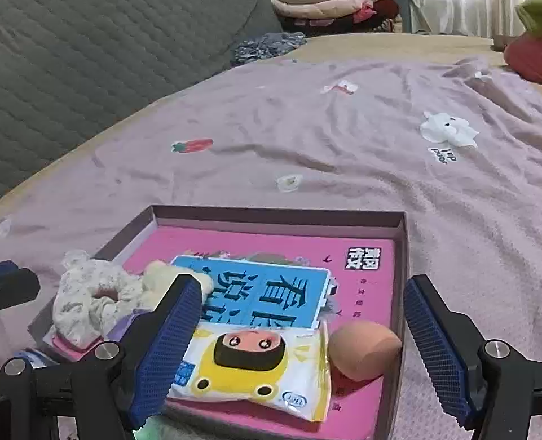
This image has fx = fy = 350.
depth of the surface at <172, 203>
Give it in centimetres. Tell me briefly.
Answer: The surface at <172, 203> has a depth from the camera of 46.8 cm.
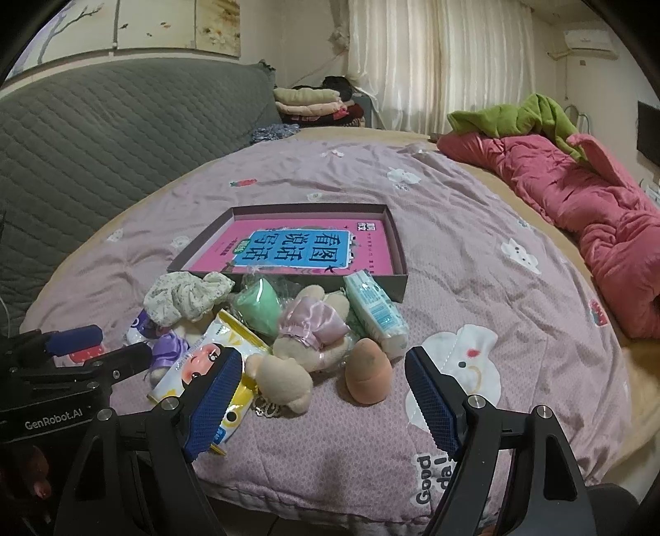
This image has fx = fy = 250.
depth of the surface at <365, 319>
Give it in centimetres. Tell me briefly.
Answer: The surface at <365, 319> has a depth from the camera of 21.1 cm.
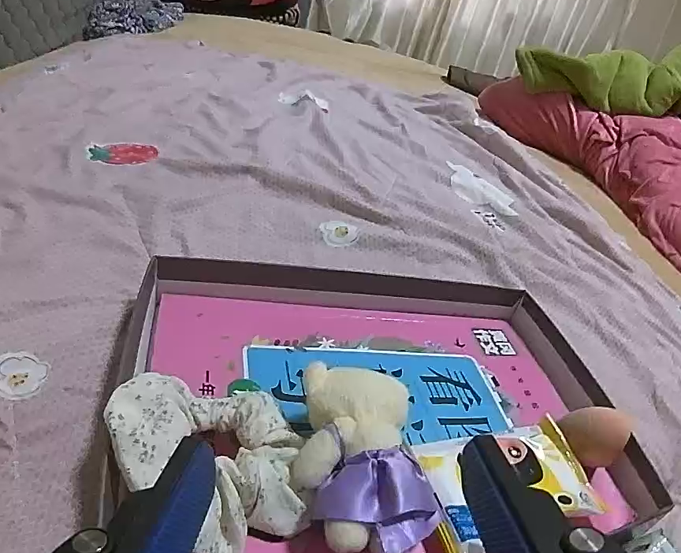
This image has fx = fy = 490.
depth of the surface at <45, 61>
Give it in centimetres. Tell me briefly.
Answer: The surface at <45, 61> has a depth from the camera of 67.7 cm.
